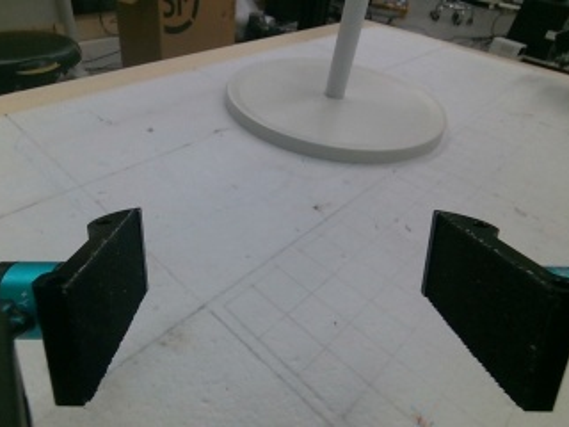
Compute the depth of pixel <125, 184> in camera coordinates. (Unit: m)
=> About 0.246 m
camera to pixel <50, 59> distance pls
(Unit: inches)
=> About 36.4 in
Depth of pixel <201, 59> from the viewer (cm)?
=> About 45.1 cm
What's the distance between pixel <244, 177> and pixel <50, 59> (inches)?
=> About 36.9 in
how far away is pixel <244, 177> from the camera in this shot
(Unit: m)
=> About 0.272 m
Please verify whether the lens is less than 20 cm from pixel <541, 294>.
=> Yep
